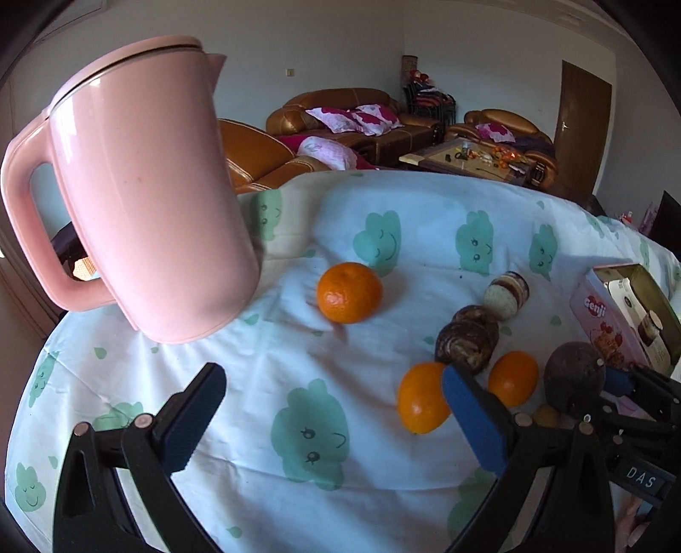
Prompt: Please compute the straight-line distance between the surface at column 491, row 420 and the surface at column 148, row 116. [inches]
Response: 7.9

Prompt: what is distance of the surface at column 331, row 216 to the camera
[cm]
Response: 23.5

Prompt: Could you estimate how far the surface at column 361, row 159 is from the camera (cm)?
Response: 128.3

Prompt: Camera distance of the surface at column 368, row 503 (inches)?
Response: 4.0

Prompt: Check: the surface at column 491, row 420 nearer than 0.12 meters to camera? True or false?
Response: True

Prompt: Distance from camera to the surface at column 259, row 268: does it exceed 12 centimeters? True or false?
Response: True

